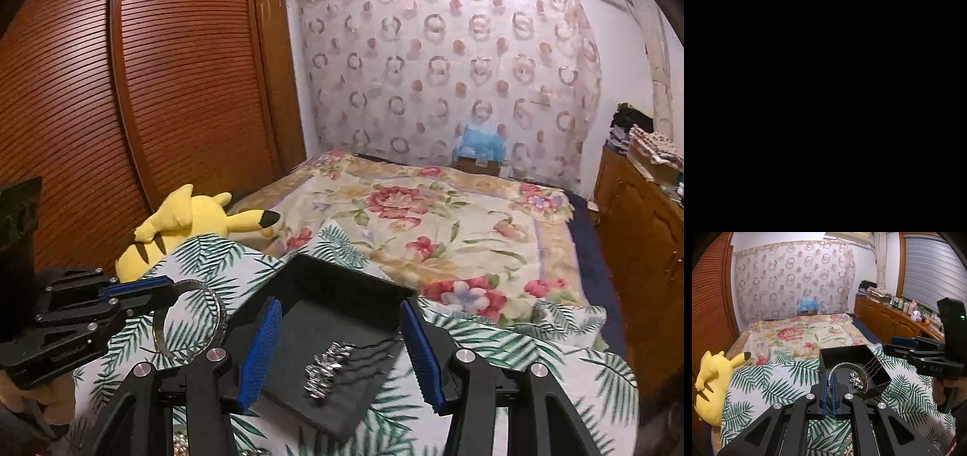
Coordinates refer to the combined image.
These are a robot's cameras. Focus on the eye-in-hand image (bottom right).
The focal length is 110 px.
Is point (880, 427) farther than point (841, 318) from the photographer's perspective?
No

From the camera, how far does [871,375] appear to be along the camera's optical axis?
0.244m

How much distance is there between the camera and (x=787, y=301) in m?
1.696

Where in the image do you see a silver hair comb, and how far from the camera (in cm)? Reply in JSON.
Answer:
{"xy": [856, 380], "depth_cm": 23.9}

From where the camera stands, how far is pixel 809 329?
1.075 m

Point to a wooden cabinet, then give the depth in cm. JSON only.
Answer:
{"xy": [889, 319], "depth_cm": 130.2}

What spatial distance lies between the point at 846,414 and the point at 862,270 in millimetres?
2391

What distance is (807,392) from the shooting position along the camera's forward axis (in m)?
0.218

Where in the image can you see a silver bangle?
(846, 368)

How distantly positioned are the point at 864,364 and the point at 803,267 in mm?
1936

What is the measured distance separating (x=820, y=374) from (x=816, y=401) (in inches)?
7.31

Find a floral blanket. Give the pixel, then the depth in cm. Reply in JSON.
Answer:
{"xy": [802, 335], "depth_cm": 96.2}

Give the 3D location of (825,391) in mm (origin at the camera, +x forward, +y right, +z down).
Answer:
(88, -3, 37)

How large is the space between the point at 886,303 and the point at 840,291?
905mm

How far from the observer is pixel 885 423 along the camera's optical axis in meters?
0.047

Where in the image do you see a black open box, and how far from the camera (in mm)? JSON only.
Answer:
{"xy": [843, 352], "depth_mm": 269}

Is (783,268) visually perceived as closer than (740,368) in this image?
No

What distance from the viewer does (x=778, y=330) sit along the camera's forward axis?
1.026 metres

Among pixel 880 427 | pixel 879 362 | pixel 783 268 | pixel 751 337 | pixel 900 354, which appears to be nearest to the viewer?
pixel 880 427

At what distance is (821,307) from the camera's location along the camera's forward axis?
6.384ft

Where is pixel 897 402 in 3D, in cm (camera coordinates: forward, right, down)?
(19.5, 16.5, 12.9)

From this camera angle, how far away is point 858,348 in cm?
27.4

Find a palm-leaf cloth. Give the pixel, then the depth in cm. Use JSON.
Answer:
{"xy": [769, 383], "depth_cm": 22.3}
